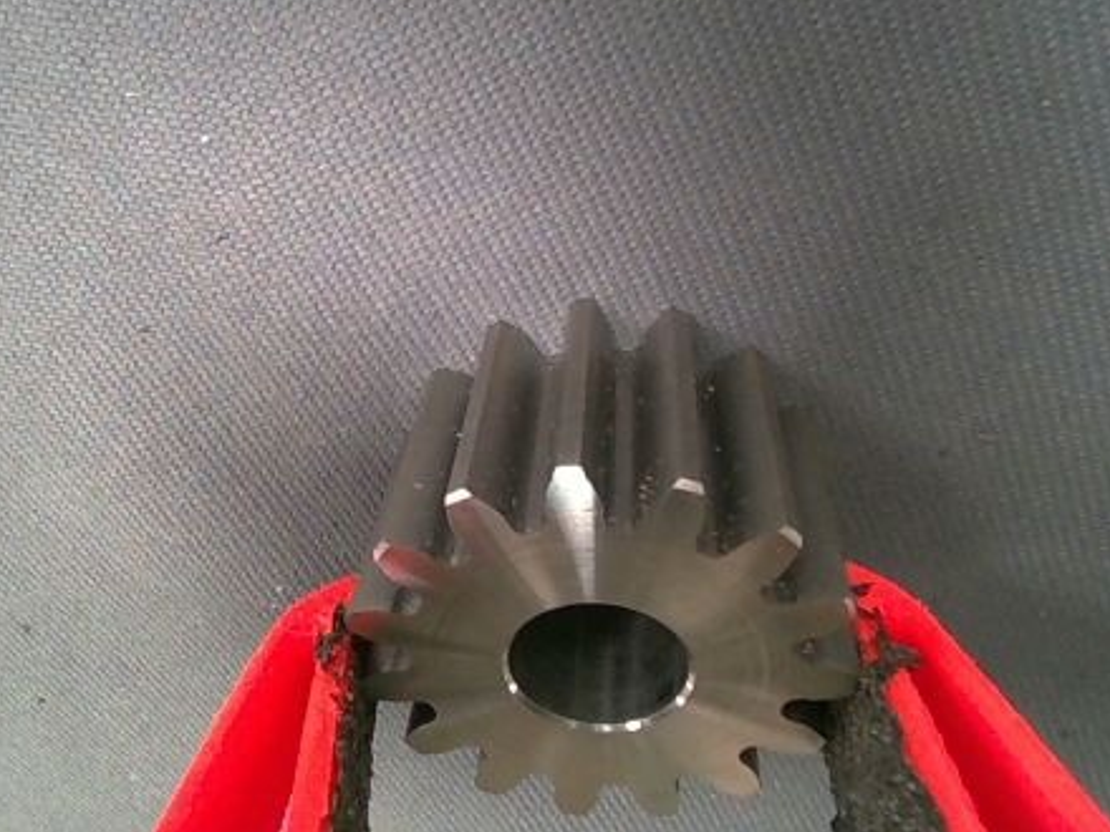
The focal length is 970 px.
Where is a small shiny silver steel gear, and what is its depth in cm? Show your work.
Position in the image: (604, 596)
Opposite edges: (348, 621), (829, 509)
Apparent size = √((829 - 348)² + (621 - 509)²) = 494 px
True size ≈ 4.0 cm
Depth = focal length · true size / apparent size = 970 · 4.0 / 494 = 7.9 cm
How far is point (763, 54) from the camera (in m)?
0.072
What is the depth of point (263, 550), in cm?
10.7
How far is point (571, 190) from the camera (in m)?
0.080
